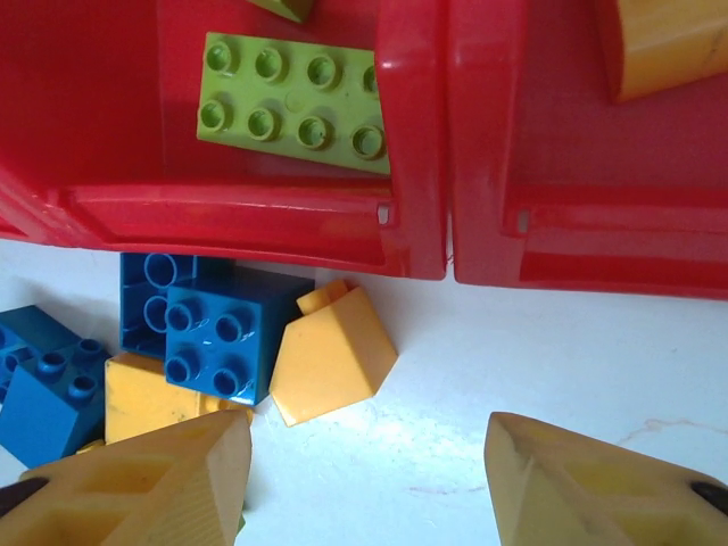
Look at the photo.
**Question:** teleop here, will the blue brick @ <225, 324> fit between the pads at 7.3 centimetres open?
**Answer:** Yes

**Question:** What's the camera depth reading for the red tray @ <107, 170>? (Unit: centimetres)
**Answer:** 13.9

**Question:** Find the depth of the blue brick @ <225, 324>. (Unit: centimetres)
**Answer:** 12.8

